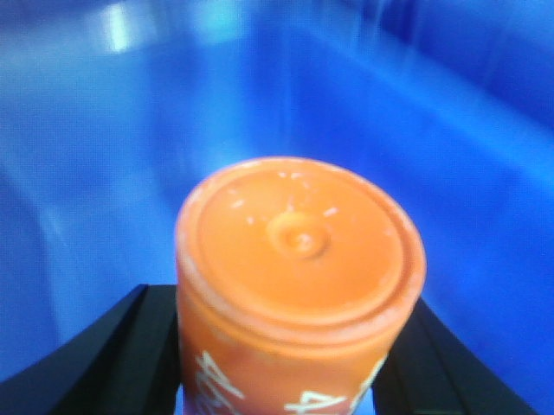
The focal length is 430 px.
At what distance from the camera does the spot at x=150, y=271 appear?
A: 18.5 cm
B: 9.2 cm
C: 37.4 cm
C

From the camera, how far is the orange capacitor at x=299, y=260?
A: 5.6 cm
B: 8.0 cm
B

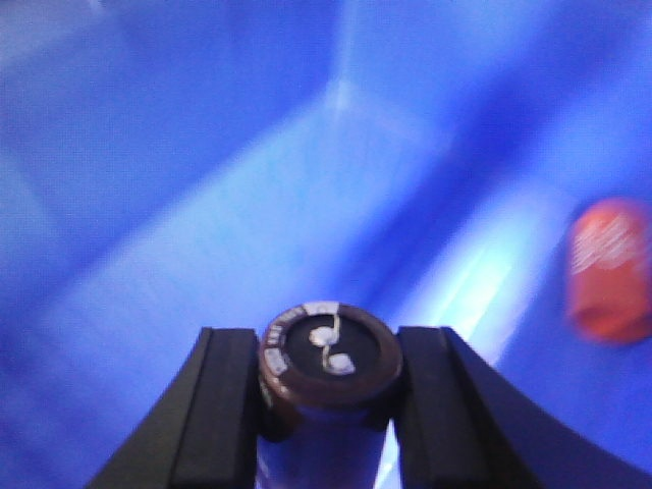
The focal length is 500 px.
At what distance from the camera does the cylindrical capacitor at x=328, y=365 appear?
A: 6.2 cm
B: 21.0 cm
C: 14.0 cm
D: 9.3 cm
D

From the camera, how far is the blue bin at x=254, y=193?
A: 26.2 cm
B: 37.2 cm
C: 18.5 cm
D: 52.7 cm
B

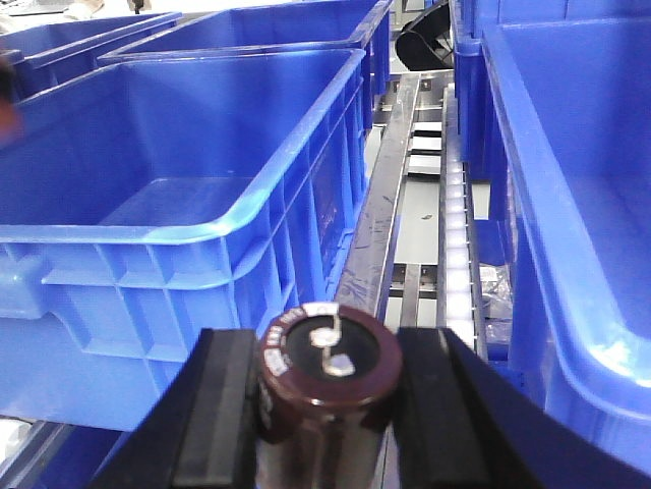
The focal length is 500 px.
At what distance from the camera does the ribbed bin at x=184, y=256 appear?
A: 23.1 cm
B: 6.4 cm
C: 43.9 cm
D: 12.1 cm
A

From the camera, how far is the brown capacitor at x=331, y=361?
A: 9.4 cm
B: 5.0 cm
A

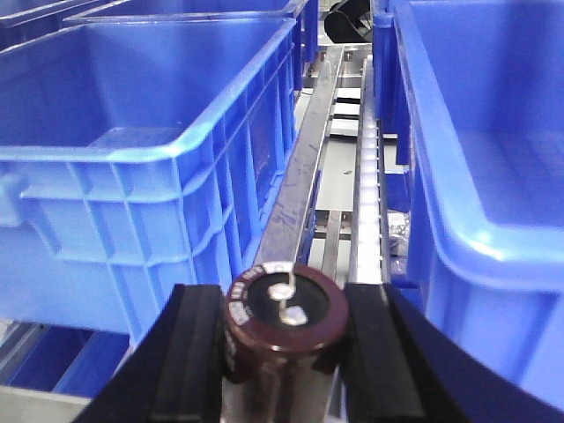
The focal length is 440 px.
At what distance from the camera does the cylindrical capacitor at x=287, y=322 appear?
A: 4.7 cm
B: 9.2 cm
B

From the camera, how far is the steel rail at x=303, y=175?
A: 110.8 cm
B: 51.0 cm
B

